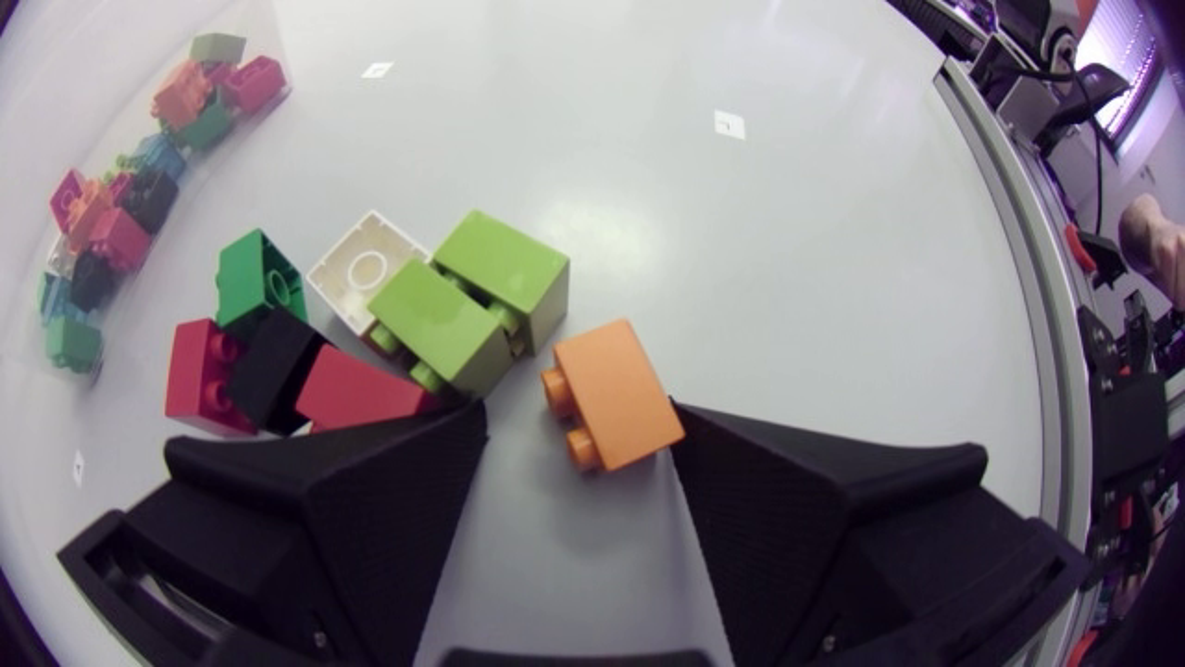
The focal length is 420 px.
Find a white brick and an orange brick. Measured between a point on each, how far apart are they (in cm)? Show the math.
White brick: pixel (361, 251), depth ~ 11.6 cm
Orange brick: pixel (617, 388), depth ~ 9.4 cm
Gap across the image ~ 8.2 cm
Depth gap = 11.6 - 9.4 = 2.2 cm
Distance = sqrt(gap across the image**2 + depth gap**2) = sqrt(8.2**2 + 2.2**2) = 8.5 cm
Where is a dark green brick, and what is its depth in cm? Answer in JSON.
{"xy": [260, 278], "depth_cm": 10.0}
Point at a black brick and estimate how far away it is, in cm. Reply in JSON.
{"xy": [278, 352], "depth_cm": 9.0}
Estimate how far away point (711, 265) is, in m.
0.143
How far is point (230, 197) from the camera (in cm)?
15.5
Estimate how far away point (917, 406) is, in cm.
12.0
